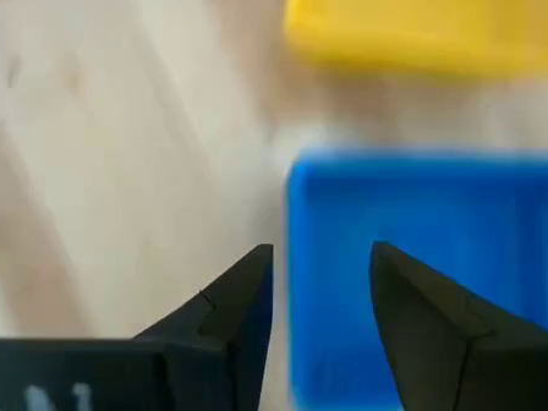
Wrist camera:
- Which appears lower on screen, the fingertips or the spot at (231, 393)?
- The spot at (231, 393)
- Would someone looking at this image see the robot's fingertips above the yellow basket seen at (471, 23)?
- No
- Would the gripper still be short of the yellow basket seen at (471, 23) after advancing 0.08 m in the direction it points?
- Yes
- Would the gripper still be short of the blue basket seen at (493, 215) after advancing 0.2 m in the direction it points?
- No
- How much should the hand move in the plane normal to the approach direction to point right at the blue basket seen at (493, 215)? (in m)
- 0.110 m right, 0.035 m down
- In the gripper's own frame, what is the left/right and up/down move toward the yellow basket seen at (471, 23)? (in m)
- 0.118 m right, 0.069 m up
